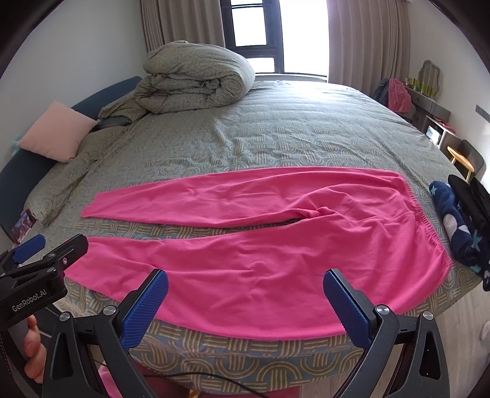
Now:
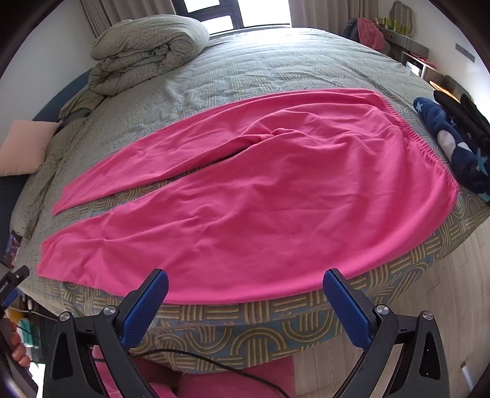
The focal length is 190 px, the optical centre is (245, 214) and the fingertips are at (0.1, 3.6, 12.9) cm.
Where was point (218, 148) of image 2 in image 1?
[273, 215]
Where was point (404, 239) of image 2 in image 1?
[401, 305]
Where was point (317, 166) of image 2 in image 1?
[349, 245]
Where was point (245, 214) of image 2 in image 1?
[293, 276]
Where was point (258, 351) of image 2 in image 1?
[279, 379]
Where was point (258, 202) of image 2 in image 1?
[303, 268]
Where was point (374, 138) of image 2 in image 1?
[392, 223]
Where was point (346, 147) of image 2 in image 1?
[371, 231]
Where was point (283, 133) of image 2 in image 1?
[328, 214]
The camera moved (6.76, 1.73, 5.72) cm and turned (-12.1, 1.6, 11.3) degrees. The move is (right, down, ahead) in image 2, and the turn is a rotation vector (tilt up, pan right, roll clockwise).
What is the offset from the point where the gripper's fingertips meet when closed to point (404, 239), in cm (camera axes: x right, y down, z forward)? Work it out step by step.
Same point in image 1: (401, 305)
Lens distortion: too large to triangulate
Estimated depth ≈ 14.4 cm
Right of the camera ≈ 16.5 cm
Down from the camera ≈ 2.6 cm
Offset = (right, down, depth) - fingertips = (16.5, 2.6, 14.4) - (0.1, 3.6, 12.9) = (16.4, -1.0, 1.5) cm
Is that point where the fingertips would close? no
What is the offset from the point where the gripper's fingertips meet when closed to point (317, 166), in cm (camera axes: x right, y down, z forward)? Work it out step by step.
Same point in image 1: (349, 245)
Lens distortion: too large to triangulate
Estimated depth ≈ 20.5 cm
Right of the camera ≈ 8.3 cm
Down from the camera ≈ -5.6 cm
Offset = (right, down, depth) - fingertips = (8.3, -5.6, 20.5) - (0.1, 3.6, 12.9) = (8.2, -9.2, 7.6) cm
Is that point where the fingertips would close? no
